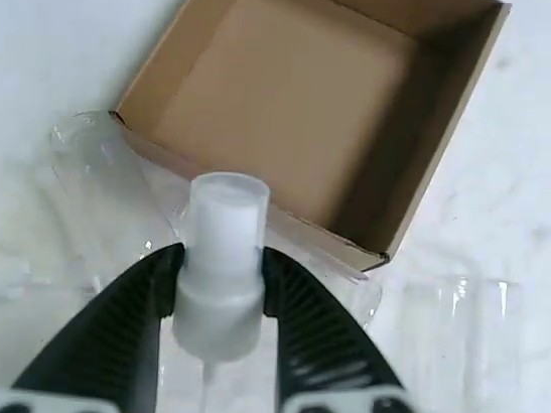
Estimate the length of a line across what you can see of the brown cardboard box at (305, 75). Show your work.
True size ~ 16.0 cm
Opposite edges: (177, 14), (446, 143)
Size in pixels = sqrt((446 - 177)**2 + (143 - 14)**2) = 298 px
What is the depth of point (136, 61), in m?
0.296
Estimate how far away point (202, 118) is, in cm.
30.0
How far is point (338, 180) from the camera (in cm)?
28.7
